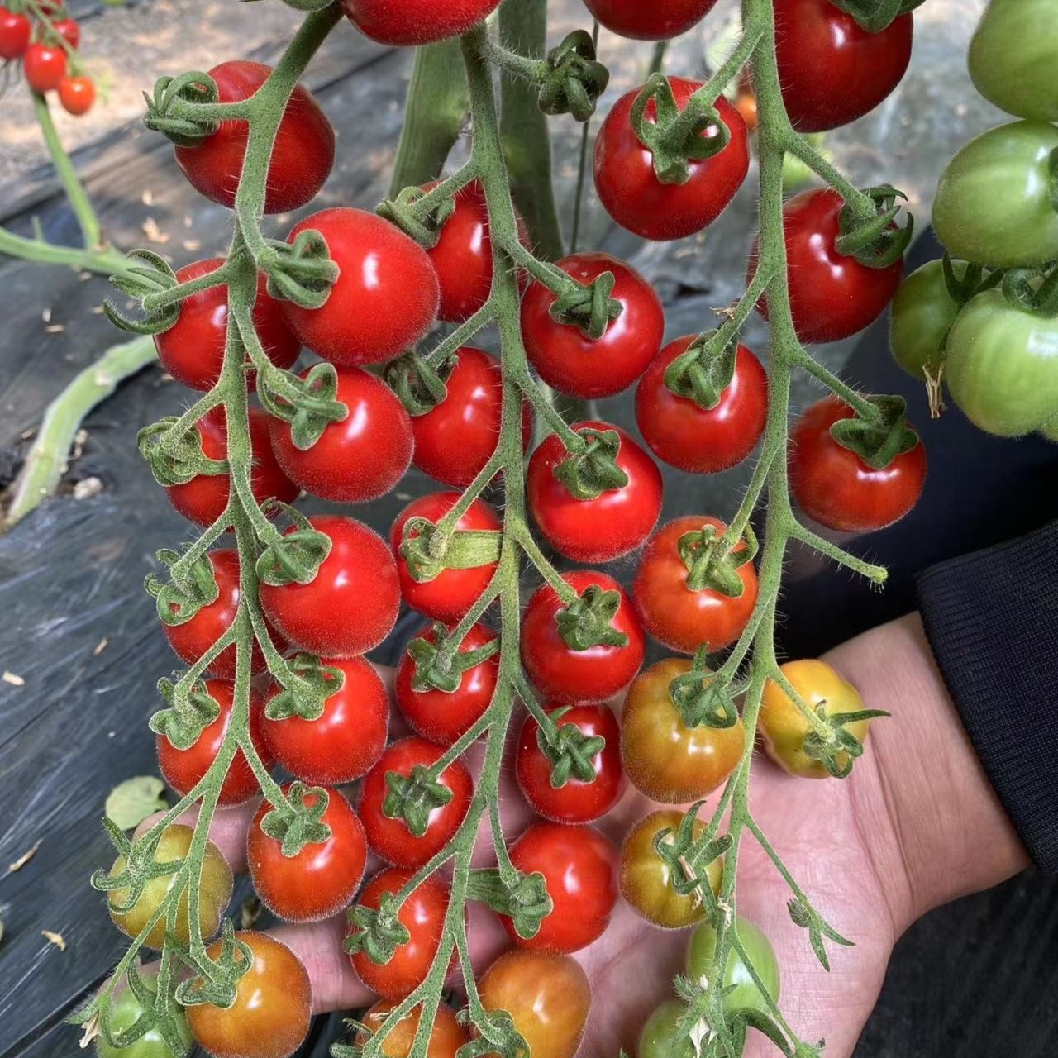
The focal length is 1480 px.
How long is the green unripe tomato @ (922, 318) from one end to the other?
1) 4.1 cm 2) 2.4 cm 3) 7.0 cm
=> 2) 2.4 cm
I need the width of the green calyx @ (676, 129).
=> 1.7 cm
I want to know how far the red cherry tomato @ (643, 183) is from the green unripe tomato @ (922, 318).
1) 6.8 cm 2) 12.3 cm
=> 1) 6.8 cm
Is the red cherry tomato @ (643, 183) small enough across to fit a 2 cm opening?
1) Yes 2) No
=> 2) No
